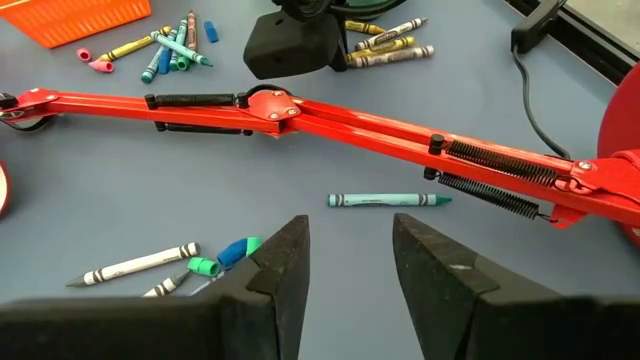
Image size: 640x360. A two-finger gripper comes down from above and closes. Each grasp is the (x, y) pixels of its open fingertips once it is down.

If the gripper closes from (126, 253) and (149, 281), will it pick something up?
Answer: No

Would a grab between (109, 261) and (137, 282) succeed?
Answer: No

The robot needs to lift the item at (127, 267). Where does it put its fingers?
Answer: [[137, 288], [138, 247]]

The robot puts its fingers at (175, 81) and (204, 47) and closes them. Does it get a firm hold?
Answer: Yes

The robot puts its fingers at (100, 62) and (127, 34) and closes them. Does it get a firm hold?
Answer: No

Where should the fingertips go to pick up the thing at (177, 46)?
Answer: [[144, 57], [168, 29]]

